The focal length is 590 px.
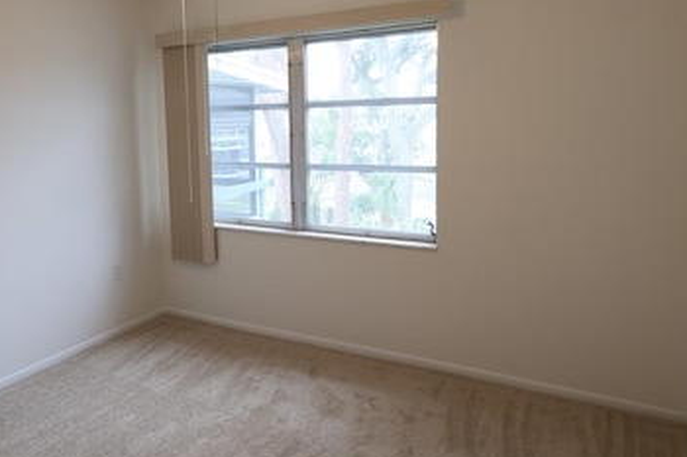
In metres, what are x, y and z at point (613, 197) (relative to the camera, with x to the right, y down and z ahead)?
(1.24, -0.16, 3.08)

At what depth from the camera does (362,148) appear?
3652mm

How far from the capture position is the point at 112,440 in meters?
2.68

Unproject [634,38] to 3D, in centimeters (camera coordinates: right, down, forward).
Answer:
(128, -87, 292)

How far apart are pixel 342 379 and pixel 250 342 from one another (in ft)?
2.59

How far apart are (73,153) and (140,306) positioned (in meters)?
1.27

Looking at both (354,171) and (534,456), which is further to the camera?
(354,171)

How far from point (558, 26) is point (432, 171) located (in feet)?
3.13

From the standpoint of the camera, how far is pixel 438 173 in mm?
3400

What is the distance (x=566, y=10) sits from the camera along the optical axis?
9.87ft

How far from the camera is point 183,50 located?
3.81 m

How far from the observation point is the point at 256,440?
2.77 metres

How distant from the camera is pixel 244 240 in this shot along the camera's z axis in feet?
13.1

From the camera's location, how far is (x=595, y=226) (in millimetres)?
3141

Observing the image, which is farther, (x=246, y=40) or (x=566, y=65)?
(x=246, y=40)

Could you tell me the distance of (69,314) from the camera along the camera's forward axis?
3.53 m

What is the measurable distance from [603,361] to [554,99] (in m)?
1.32

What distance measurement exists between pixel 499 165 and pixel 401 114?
63 centimetres

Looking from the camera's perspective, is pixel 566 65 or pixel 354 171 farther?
pixel 354 171

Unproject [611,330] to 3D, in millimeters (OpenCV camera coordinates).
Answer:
(1265, 487, 3205)

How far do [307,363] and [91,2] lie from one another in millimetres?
2641
